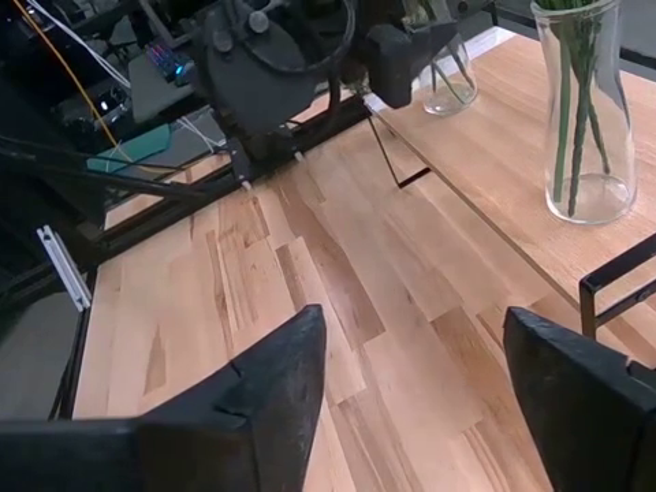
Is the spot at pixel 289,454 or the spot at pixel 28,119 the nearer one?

It's the spot at pixel 289,454.

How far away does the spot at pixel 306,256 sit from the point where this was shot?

Approximately 62.1 cm.

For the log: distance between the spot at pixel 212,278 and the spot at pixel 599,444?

Around 64.8 cm.

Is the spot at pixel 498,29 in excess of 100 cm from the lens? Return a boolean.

False

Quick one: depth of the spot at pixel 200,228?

The camera is 79.0 cm from the spot at pixel 200,228.

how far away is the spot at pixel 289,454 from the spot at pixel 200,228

74.7 cm

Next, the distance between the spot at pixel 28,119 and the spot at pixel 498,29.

About 314.2 cm, straight-line.

